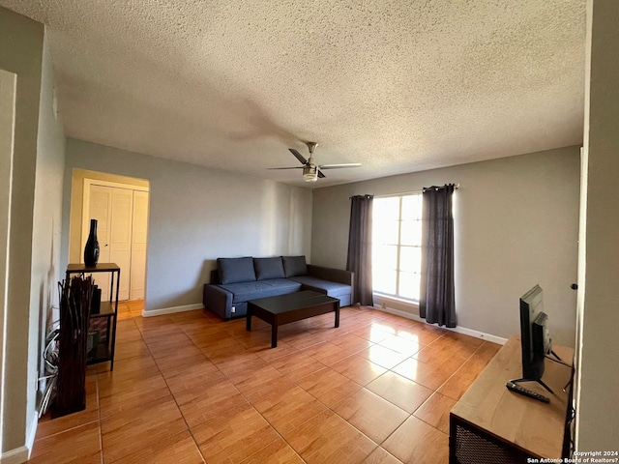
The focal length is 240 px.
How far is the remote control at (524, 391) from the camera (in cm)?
130.3
